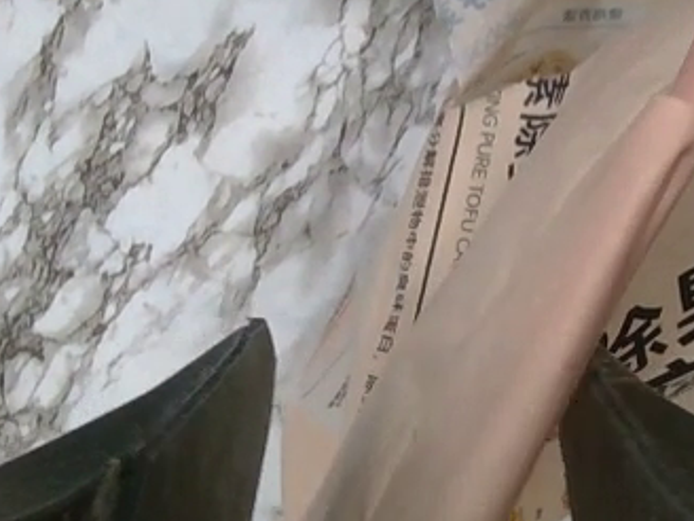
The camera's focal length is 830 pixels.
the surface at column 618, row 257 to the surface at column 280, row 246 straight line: 30 cm
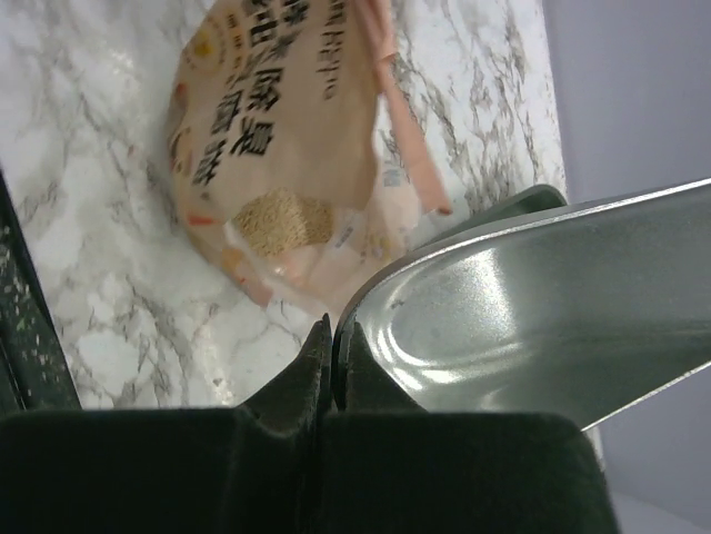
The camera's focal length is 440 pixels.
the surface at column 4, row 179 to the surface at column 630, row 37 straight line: 73 cm
